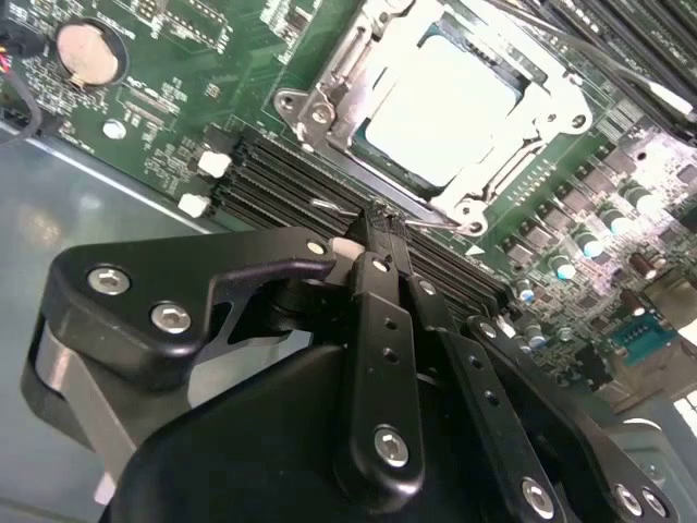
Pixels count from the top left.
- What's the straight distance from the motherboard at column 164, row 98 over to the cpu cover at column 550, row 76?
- The cpu cover at column 550, row 76 lies at a distance from the motherboard at column 164, row 98 of about 0.140 m.
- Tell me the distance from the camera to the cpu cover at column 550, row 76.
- In camera coordinates, the cpu cover at column 550, row 76 has a depth of 0.151 m.
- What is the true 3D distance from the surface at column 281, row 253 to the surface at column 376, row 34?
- A string stretched from the surface at column 281, row 253 to the surface at column 376, row 34 would measure 0.087 m.
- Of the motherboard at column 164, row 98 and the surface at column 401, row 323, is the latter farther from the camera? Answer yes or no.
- No
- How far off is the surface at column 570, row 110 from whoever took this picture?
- The surface at column 570, row 110 is at a depth of 0.157 m.
